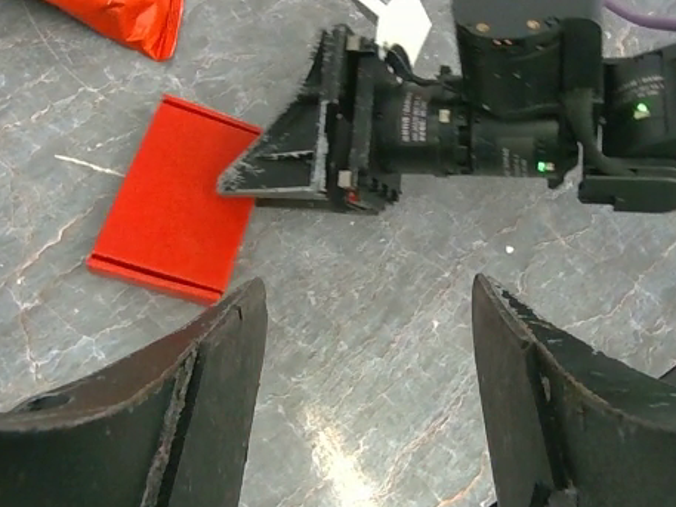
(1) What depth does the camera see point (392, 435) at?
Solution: 39.1 cm from the camera.
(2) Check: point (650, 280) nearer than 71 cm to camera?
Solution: yes
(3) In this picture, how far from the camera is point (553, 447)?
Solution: I'd estimate 8.2 cm.
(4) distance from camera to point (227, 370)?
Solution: It's about 11.2 cm away.
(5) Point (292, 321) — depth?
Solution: It's roughly 39.7 cm from the lens.
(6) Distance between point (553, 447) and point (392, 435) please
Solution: Roughly 32.2 cm.
